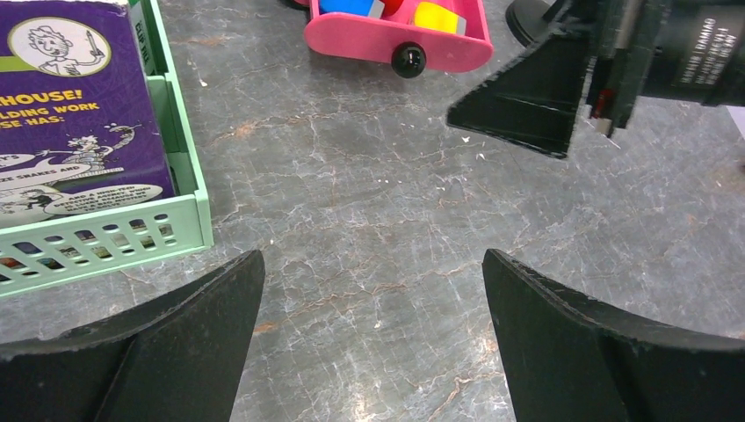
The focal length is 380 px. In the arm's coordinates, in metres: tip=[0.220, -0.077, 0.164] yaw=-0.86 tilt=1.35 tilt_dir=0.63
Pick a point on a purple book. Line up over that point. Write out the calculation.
Purple book: pixel (83, 164)
Where the gripper would land: (304, 324)
Gap right in the image ~ -0.119 m
Gap up in the image ~ 0.041 m
Image right, in the arm's axes = (cos(yaw), sin(yaw)) = (cos(-0.86), sin(-0.86)) = (0.652, -0.758)
Image up, in the arm's axes = (-sin(yaw), cos(yaw)) = (0.758, 0.652)
Move = gap right * image right + gap up * image up = -0.119 * (0.652, -0.758) + 0.041 * (0.758, 0.652) = (-0.047, 0.117) m
Goal = tip + move = (0.220, -0.077) + (-0.047, 0.117) = (0.173, 0.040) m
Length of the move = sqrt((-0.047)**2 + 0.117**2) = 0.126 m
Lined up already (within 0.02 m)? 0.126 >= 0.02, so no
